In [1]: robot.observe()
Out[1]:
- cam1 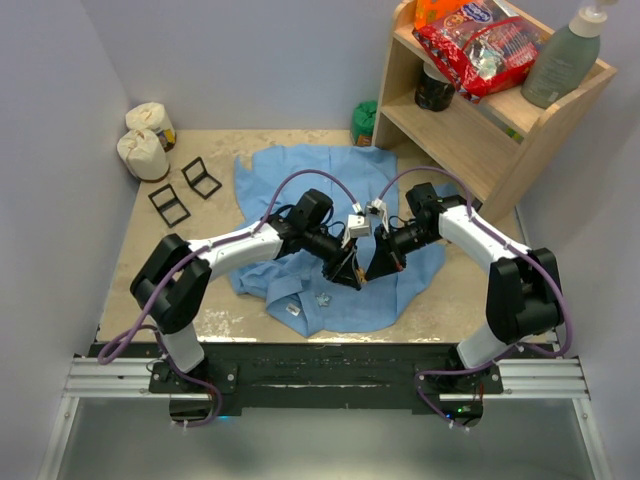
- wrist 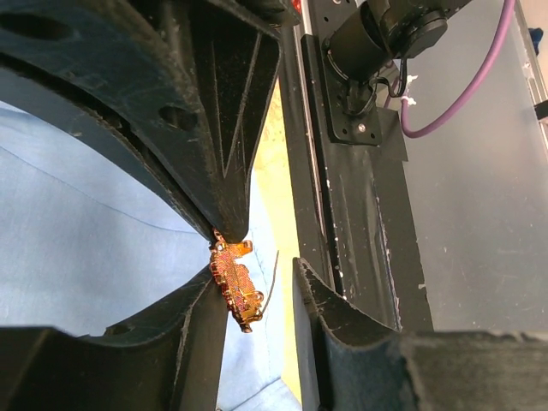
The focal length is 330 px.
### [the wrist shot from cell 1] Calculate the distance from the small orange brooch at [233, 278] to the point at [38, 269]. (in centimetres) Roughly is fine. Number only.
15

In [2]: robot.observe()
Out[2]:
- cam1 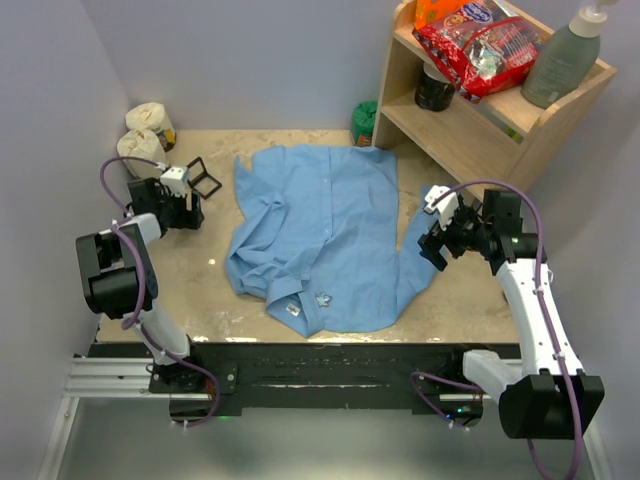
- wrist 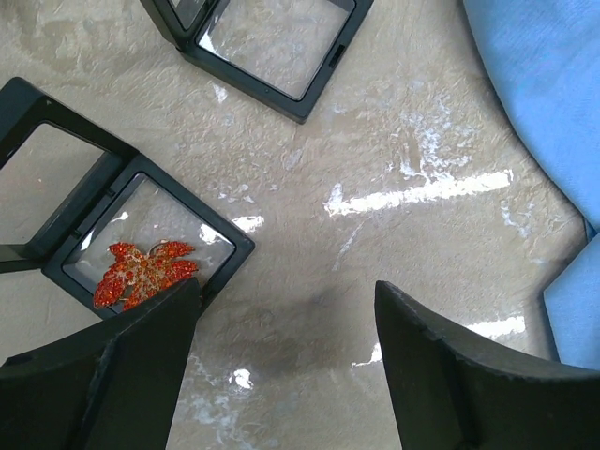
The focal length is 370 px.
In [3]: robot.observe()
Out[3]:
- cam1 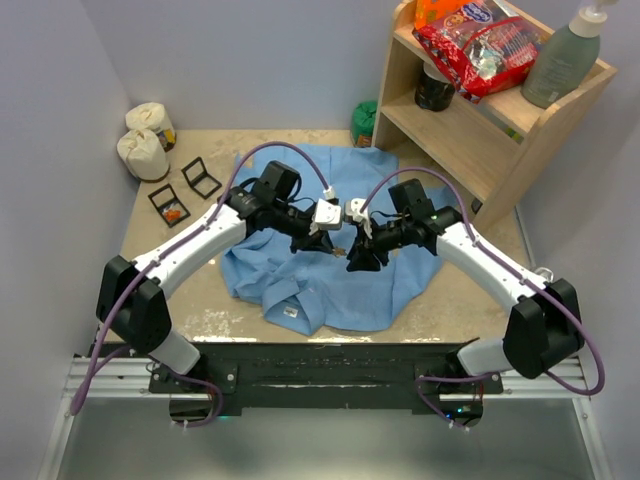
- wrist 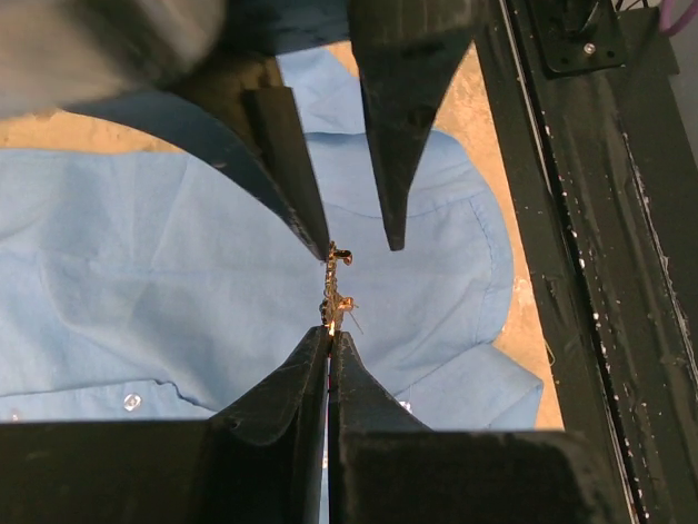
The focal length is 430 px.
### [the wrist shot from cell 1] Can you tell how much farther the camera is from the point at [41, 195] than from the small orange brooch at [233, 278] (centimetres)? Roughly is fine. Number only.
9

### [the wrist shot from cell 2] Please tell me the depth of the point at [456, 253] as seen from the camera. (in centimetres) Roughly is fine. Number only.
18

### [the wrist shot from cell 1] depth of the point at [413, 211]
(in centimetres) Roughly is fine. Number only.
38

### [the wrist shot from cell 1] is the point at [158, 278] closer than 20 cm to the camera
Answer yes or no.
no

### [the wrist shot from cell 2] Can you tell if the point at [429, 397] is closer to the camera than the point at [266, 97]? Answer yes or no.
yes

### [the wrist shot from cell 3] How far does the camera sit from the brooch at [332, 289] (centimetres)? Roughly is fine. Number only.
15

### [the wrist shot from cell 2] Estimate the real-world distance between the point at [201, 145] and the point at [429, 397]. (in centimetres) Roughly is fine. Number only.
14

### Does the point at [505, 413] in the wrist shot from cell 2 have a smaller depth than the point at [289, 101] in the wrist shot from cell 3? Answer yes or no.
yes

